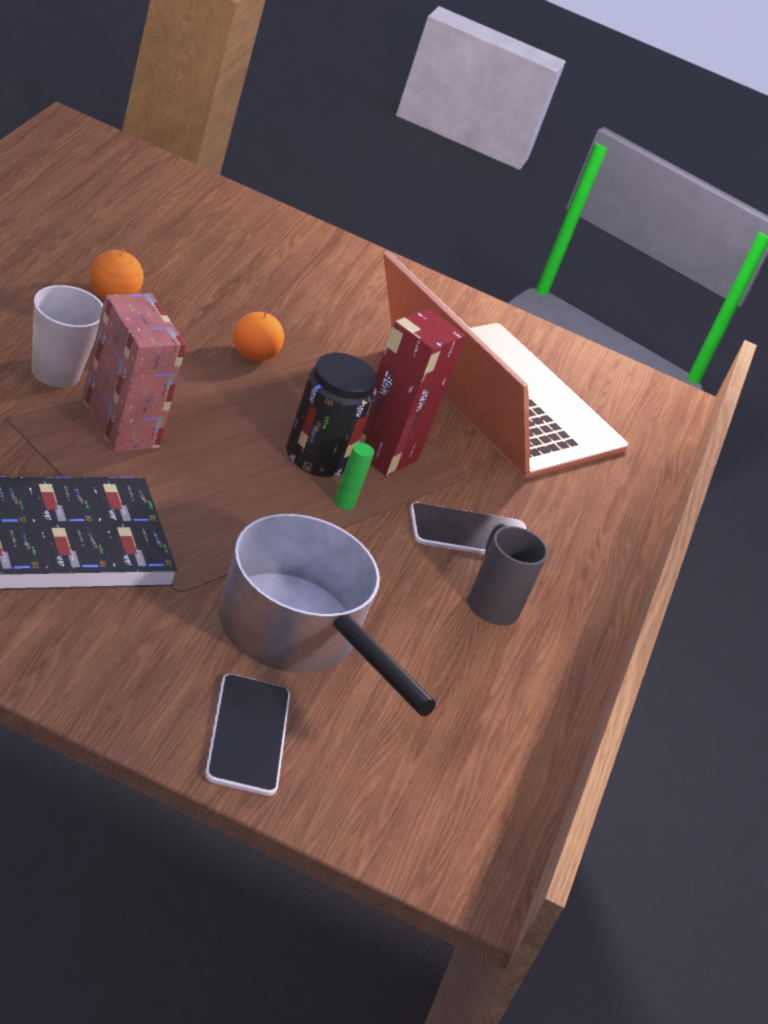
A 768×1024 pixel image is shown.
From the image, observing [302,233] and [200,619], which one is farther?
[302,233]

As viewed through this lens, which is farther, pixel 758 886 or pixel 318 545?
pixel 758 886

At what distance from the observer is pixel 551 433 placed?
8.050 feet

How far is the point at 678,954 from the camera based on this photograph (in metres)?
2.982

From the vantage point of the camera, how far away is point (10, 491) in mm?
2001

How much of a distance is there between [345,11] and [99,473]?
13.019ft

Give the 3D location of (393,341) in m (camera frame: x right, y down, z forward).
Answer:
(0.012, -0.218, 2.189)

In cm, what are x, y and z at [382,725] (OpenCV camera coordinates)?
(-0.2, 24.0, 192.2)

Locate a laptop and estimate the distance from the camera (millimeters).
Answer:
(506,392), 2266 millimeters

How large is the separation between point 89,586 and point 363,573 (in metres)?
0.317

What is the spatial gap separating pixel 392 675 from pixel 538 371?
87.3 cm

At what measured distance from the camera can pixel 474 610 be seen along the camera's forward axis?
211.7 centimetres

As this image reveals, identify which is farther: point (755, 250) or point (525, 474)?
point (755, 250)

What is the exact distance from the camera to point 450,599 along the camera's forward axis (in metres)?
2.125

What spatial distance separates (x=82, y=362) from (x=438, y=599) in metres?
0.556

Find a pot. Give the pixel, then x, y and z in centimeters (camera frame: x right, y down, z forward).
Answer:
[311,583], at (-8.8, 8.6, 206.6)

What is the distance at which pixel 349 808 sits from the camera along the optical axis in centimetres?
181.3

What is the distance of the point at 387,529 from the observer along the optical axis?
2196 millimetres

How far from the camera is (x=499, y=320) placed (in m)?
2.681
